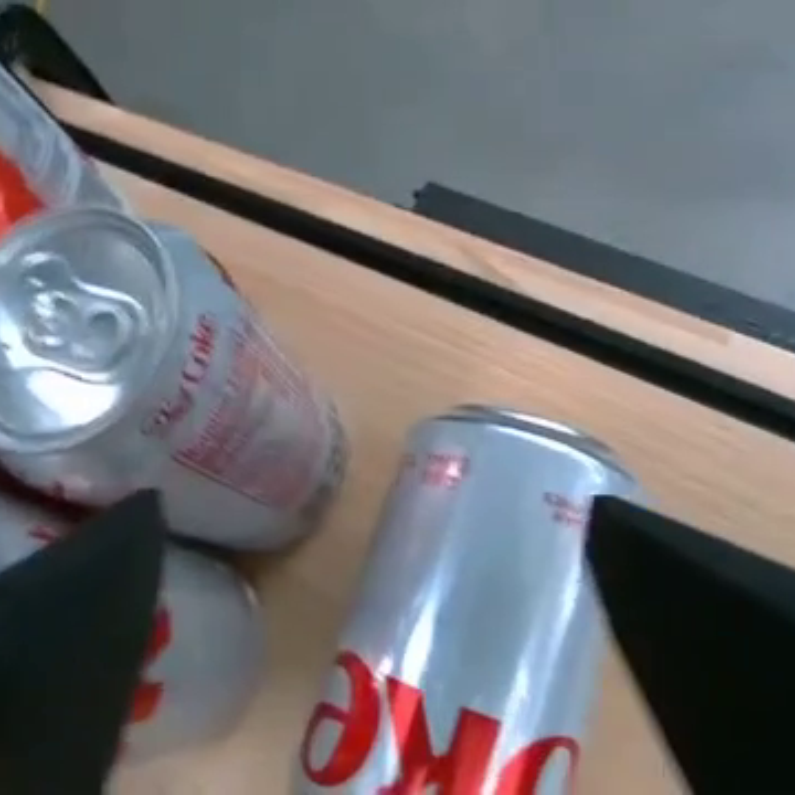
**In a photo editor, should I drag the silver-topped can @ (122, 383) right or left to bring it horizontally closer to the silver can @ (460, 687)?**
right

**Seen from the camera, does reaching the silver can @ (460, 687) from its left put the hand between the silver-topped can @ (122, 383) and the silver can @ (460, 687)?**
yes

